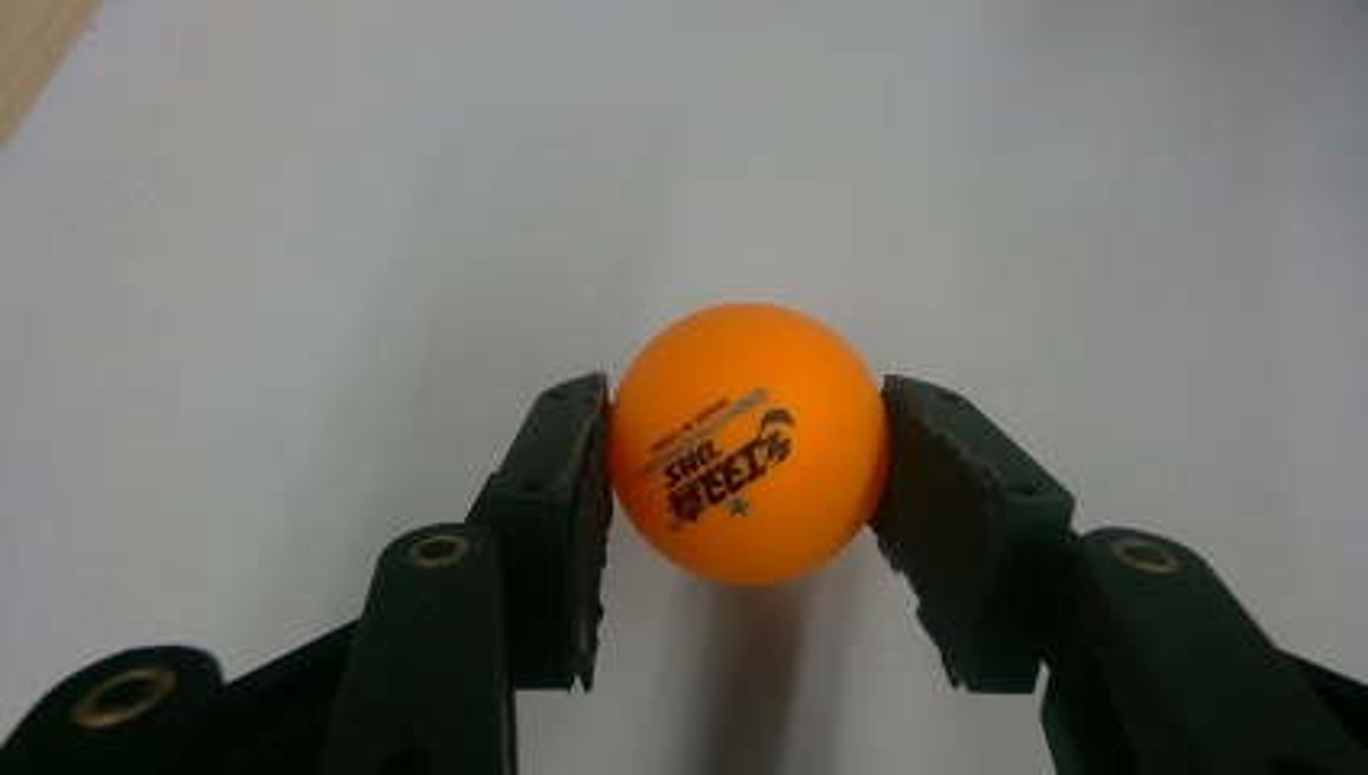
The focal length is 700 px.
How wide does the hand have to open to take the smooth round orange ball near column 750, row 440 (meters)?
0.034 metres
